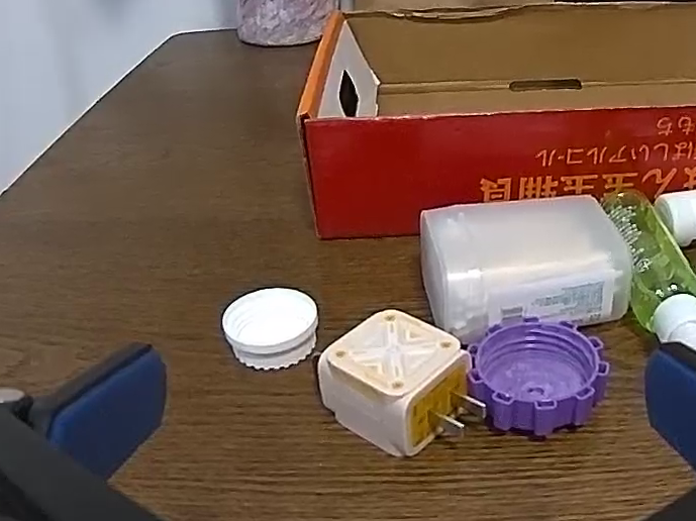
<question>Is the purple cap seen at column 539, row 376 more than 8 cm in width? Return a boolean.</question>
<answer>False</answer>
